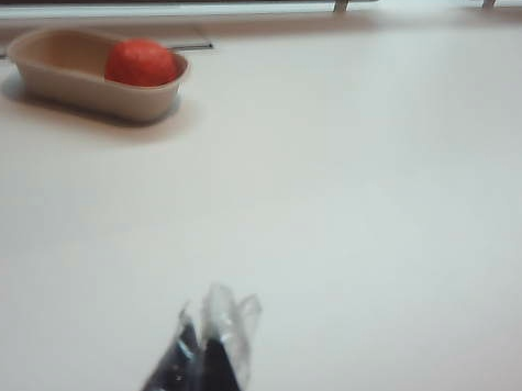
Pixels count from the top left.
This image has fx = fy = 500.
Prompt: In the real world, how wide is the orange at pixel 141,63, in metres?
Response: 0.072 metres

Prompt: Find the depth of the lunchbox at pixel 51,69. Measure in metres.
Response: 0.491 metres

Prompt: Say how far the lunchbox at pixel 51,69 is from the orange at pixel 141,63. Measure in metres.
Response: 0.088 metres

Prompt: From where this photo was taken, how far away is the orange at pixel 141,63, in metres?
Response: 0.496 metres

